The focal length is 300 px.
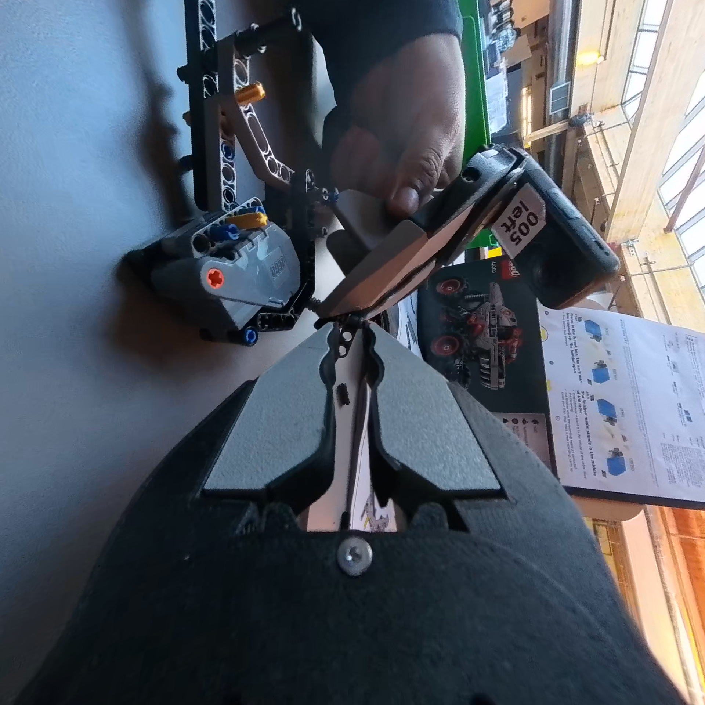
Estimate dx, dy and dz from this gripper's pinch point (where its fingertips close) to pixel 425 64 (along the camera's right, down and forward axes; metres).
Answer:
(0.040, -0.143, 0.009)

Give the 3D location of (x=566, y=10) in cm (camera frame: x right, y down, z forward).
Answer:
(333.1, -532.1, 460.6)

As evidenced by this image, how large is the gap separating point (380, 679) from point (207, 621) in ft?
0.082

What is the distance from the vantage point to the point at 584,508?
402mm

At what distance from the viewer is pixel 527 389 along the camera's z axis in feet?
1.042

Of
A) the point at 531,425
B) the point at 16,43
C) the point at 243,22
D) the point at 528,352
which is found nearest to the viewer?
the point at 16,43

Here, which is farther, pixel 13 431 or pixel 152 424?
pixel 152 424

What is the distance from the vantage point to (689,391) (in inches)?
18.97

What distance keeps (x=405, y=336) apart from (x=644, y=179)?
23.375 ft

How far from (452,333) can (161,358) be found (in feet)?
1.098

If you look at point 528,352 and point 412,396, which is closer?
point 412,396

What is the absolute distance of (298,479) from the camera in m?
0.067

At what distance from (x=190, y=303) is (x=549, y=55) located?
777.4 cm

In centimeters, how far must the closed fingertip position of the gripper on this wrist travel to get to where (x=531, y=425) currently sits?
25.7

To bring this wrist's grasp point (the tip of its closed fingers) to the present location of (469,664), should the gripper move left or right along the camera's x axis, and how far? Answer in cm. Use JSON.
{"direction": "right", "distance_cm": 1.6}

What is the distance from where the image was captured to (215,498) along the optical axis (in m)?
0.063

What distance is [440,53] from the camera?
16.0 cm

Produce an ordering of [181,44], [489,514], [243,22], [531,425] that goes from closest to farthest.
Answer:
[489,514] < [181,44] < [243,22] < [531,425]

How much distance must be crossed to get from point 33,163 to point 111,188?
0.018 metres

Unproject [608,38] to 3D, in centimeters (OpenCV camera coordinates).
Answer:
(410.0, -503.6, 474.2)

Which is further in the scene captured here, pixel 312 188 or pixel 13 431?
pixel 312 188

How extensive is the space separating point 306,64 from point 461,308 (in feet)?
0.938

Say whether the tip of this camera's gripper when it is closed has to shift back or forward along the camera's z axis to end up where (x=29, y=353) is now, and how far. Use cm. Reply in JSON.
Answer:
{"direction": "back", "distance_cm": 7.4}

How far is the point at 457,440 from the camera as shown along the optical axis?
0.076 metres

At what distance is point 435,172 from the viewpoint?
165 millimetres

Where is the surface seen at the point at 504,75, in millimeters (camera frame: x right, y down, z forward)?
(1850, -3362, 3595)

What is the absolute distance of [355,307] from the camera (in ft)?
0.480
